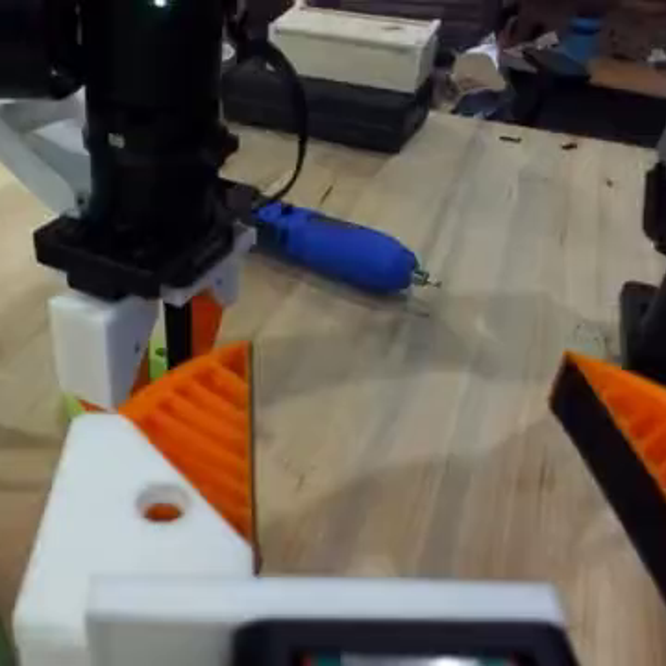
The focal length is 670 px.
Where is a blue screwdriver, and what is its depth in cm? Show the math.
Location: (345, 250)
Opposite edges: (337, 280), (356, 224)
Size in pixels = √((356 - 337)² + (280 - 224)²) = 59 px
Real size ≈ 4.6 cm
Distance from the camera = focal length × real size / size in pixels = 670 × 4.6 / 59 = 52.2 cm
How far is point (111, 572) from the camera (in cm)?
11.8
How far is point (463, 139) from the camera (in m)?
0.840
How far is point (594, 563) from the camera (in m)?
0.344
